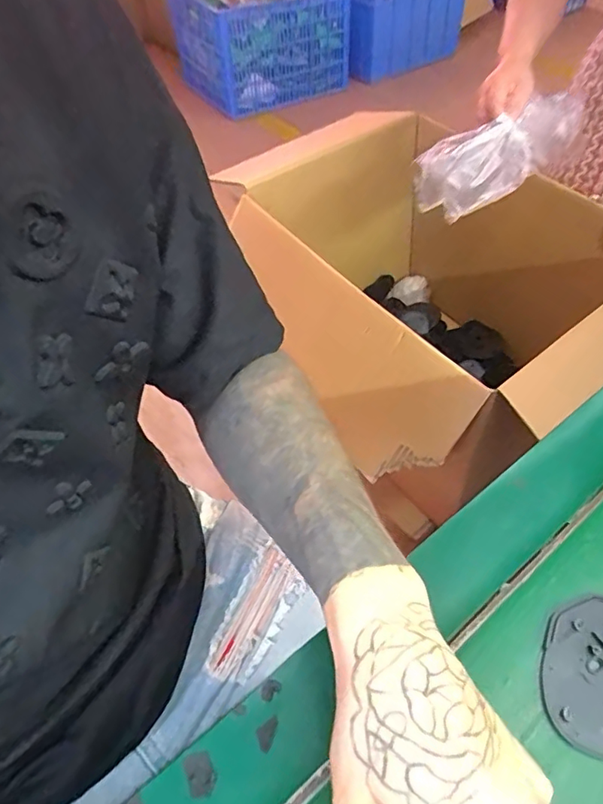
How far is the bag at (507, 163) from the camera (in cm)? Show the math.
Edge pixels: (414, 196), (582, 115)
True size ≈ 24.8 cm
Apparent size = √((582 − 414)² + (196 − 115)²) = 187 px
Focal length ≈ 530 px
Distance from the camera = focal length × true size ÷ apparent size = 530 × 24.8 ÷ 187 = 70.3 cm
